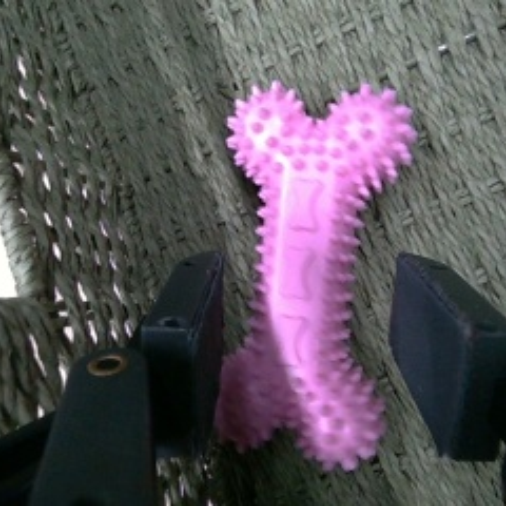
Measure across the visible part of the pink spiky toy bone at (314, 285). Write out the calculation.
True size ~ 10.0 cm
Edge pixels: (307, 453), (321, 120)
Size in pixels = sqrt((321 - 307)**2 + (453 - 120)**2) = 333 px
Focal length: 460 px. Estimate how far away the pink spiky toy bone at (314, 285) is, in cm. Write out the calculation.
Distance = focal length * true size / size in pixels = 460 * 10.0 / 333 = 13.8 cm
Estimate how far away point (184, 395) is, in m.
0.07
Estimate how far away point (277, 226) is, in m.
0.14
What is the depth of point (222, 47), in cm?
17.2
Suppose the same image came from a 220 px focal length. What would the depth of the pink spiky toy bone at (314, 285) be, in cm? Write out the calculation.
Distance = focal length * true size / size in pixels = 220 * 10.0 / 333 = 6.6 cm
